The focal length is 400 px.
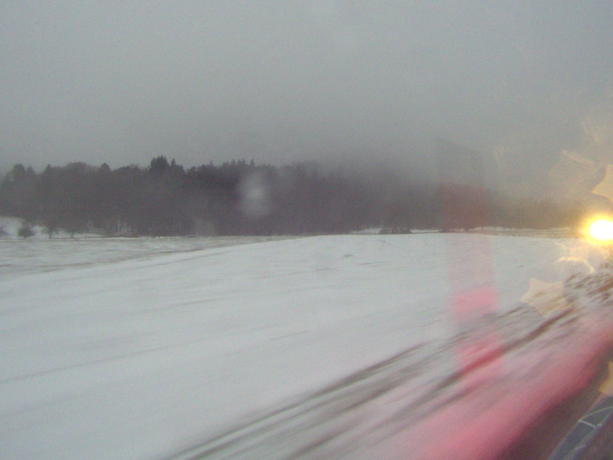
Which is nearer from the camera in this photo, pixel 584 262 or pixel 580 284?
pixel 580 284

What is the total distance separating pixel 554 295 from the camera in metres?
11.0

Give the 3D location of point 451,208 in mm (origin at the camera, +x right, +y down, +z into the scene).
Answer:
(1421, -206, 4030)

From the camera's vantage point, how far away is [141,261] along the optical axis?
883 inches

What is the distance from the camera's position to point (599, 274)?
1537cm

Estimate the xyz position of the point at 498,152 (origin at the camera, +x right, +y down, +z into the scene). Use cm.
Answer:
(182, -72, 394)

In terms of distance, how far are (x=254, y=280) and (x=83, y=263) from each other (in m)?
10.3

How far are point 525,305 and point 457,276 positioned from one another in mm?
6203

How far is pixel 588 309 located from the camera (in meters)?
8.24

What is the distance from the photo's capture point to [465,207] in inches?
157

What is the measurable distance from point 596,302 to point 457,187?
7.48 m

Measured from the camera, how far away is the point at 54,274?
16064mm

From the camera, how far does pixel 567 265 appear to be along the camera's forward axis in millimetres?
19607

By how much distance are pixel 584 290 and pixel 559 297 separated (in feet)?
5.67

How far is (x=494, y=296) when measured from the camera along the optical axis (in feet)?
37.4

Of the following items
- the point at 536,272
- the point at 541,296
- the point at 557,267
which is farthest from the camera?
the point at 557,267

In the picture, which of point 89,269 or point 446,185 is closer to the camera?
point 446,185

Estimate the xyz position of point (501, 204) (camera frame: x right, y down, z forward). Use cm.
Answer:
(181, -23, 385)

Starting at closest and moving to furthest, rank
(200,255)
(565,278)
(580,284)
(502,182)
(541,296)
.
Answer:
(502,182), (541,296), (580,284), (565,278), (200,255)

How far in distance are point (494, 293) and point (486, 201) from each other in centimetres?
912

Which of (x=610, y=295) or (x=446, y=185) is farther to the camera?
(x=610, y=295)

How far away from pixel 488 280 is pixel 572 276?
2.75 metres

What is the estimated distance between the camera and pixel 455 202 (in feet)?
13.1
